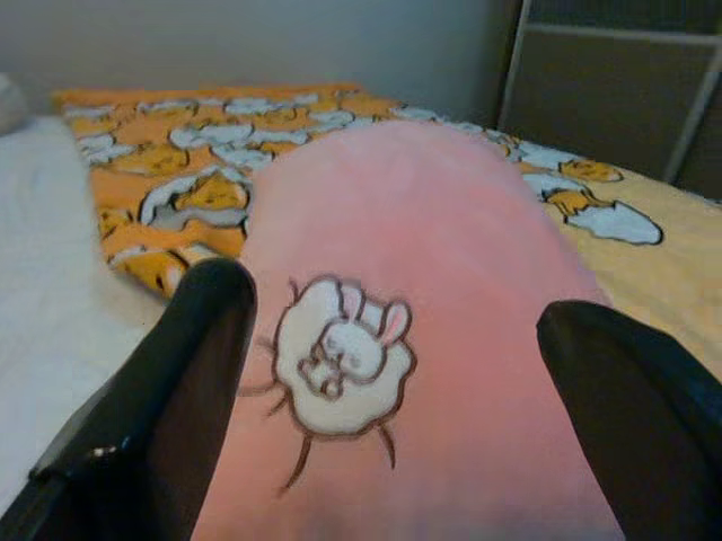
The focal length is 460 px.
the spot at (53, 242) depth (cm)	51.4
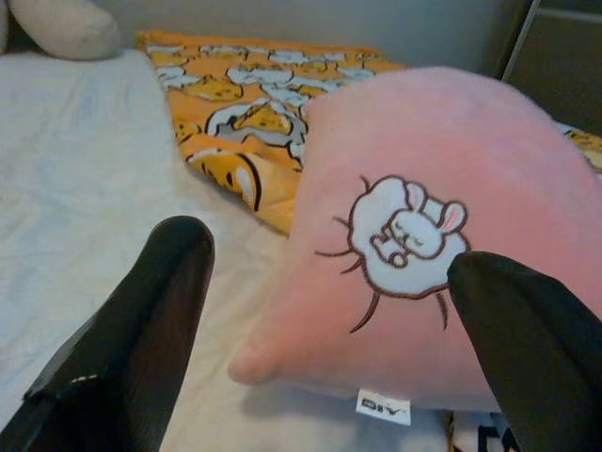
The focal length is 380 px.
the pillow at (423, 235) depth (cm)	22.0
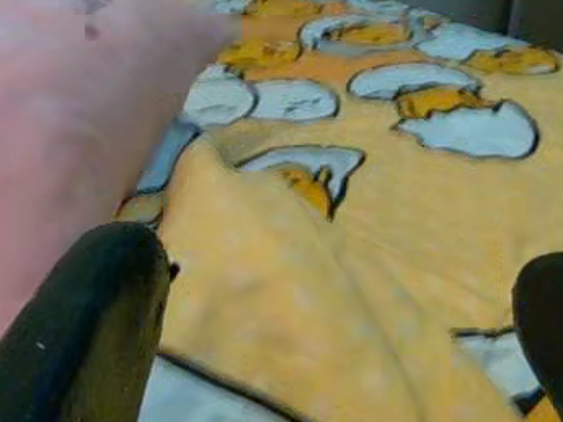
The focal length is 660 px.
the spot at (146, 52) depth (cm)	38.7
